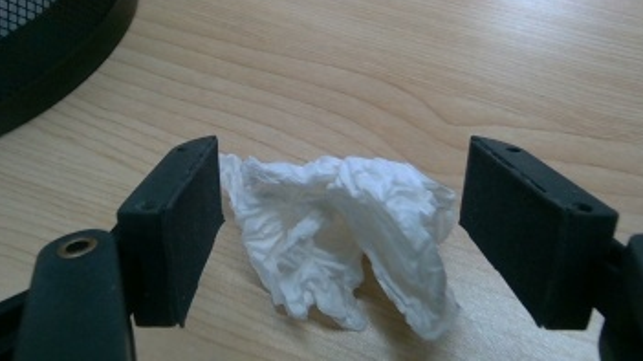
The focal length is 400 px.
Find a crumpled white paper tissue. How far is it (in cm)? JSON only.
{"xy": [345, 228], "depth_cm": 11.1}
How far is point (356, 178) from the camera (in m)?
0.10
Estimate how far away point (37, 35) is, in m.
0.18
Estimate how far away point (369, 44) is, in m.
0.19
